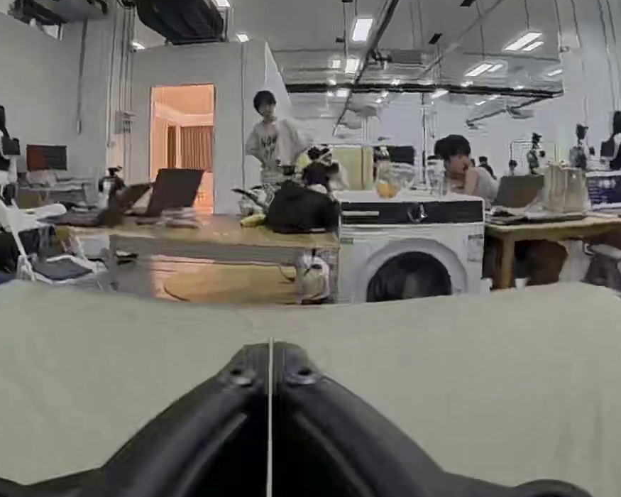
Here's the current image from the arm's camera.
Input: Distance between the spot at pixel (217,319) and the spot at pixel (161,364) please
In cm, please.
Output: 29.7cm.
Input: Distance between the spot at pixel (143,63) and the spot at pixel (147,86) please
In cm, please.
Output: 40.9cm.
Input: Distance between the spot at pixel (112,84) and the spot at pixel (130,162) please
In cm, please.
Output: 130.8cm.
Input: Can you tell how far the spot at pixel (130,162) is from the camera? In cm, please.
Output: 601.9cm.
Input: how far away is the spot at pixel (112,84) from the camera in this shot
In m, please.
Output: 5.325m.
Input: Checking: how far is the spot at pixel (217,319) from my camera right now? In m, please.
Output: 1.046m.
